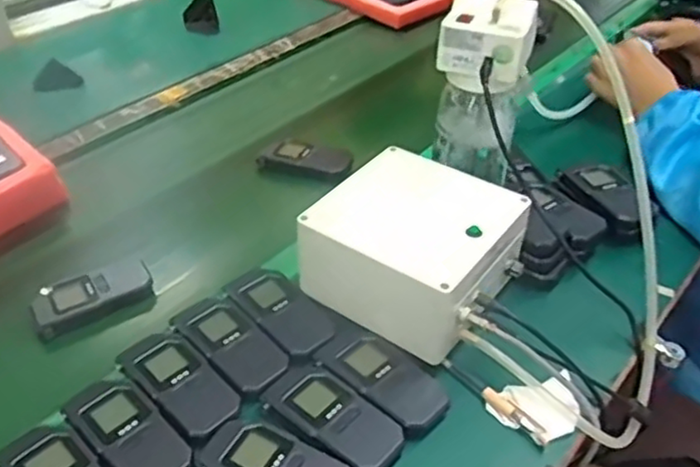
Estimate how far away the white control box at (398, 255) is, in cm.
63.2
